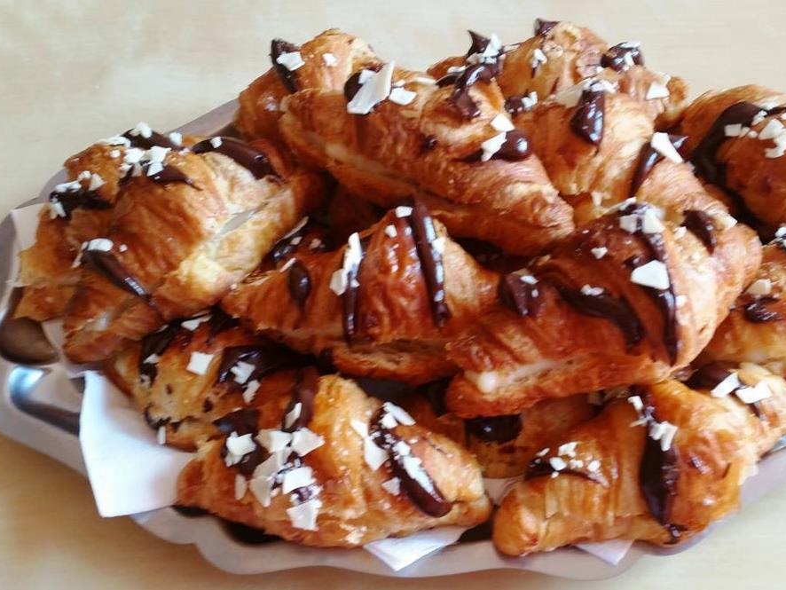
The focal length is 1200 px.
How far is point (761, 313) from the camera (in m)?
0.39
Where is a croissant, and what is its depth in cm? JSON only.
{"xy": [608, 302], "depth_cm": 36.6}
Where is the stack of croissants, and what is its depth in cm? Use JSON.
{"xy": [476, 287], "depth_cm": 39.3}
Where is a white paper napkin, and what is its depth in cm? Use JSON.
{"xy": [123, 453], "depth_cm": 40.4}
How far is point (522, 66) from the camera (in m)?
0.46
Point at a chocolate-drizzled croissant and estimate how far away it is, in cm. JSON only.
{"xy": [337, 472], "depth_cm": 37.3}
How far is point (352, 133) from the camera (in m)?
0.41
